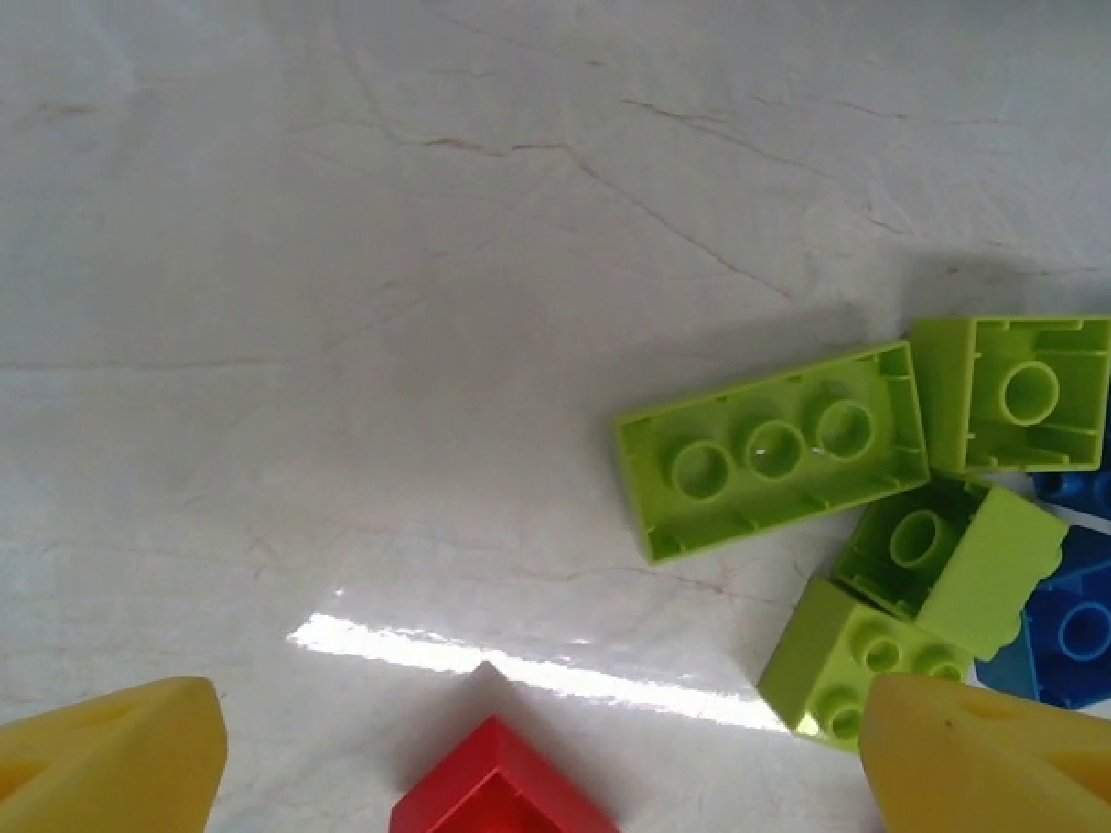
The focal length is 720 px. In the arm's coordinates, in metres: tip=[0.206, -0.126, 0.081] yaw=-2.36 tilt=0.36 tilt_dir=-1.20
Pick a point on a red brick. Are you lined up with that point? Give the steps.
Red brick: pixel (509, 815)
Where the gripper would land: (493, 565)
Error right in the picture ≈ 0.002 m
Error up in the picture ≈ -0.049 m
Picture right, in the arm's axes = (cos(yaw), sin(yaw)) = (cos(-2.36), sin(-2.36)) = (-0.710, -0.704)
Picture up, in the arm's axes = (-sin(yaw), cos(yaw)) = (0.704, -0.710)
Move = error right × picture right + error up × picture up = 0.002 × (-0.710, -0.704) + (-0.049) × (0.704, -0.710) = (-0.036, 0.033) m
New position = tip + move = (0.206, -0.126) + (-0.036, 0.033) = (0.170, -0.093) m
Distance to move = √((-0.036)² + 0.033²) = 0.049 m
Lined up (within 0.02 m)? 0.049 ≥ 0.02, so no
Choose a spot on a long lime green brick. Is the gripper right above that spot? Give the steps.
Long lime green brick: pixel (775, 445)
Where the gripper would land: (493, 565)
Error right in the picture ≈ 0.060 m
Error up in the picture ≈ 0.026 m
Picture right, in the arm's axes = (cos(yaw), sin(yaw)) = (cos(-2.36), sin(-2.36)) = (-0.710, -0.704)
Picture up, in the arm's axes = (-sin(yaw), cos(yaw)) = (0.704, -0.710)
Move = error right × picture right + error up × picture up = 0.060 × (-0.710, -0.704) + 0.026 × (0.704, -0.710) = (-0.024, -0.061) m
New position = tip + move = (0.206, -0.126) + (-0.024, -0.061) = (0.182, -0.187) m
Distance to move = √((-0.024)² + (-0.061)²) = 0.066 m
Lined up (within 0.02 m)? 0.066 ≥ 0.02, so no
